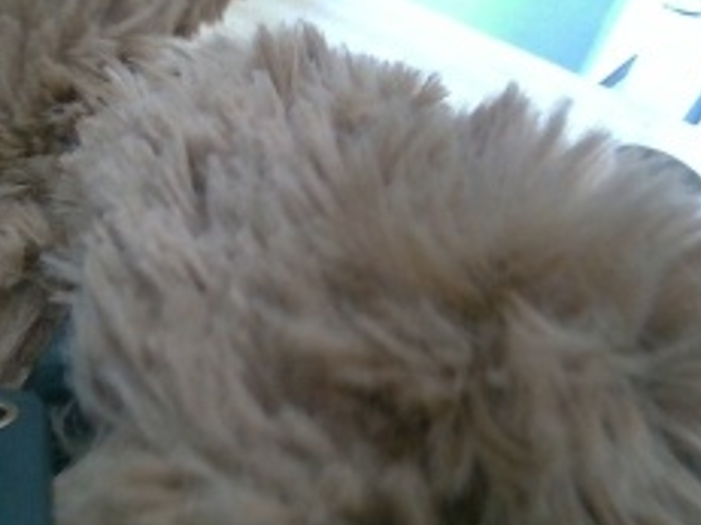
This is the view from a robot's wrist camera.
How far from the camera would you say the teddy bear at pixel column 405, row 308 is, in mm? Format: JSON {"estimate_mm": 74}
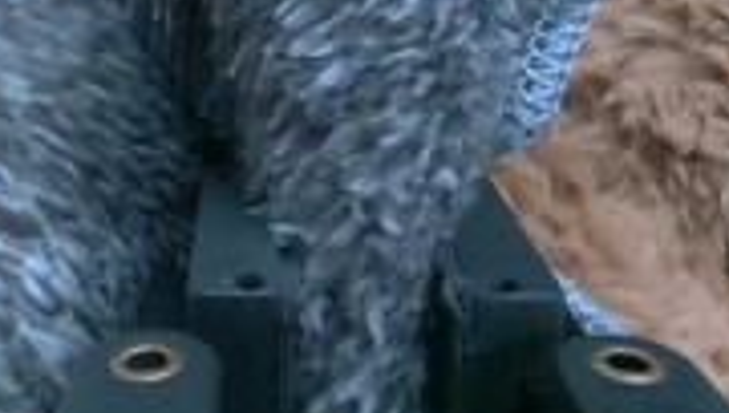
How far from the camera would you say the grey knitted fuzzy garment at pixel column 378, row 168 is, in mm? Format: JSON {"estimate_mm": 91}
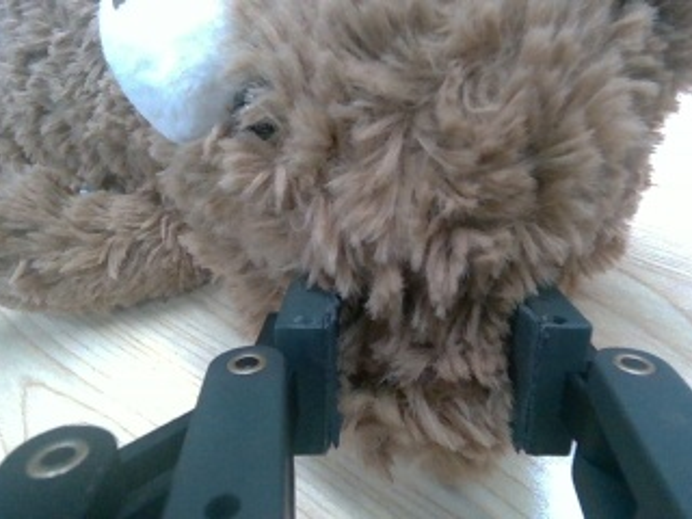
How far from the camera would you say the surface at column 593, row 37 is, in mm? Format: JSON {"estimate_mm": 70}
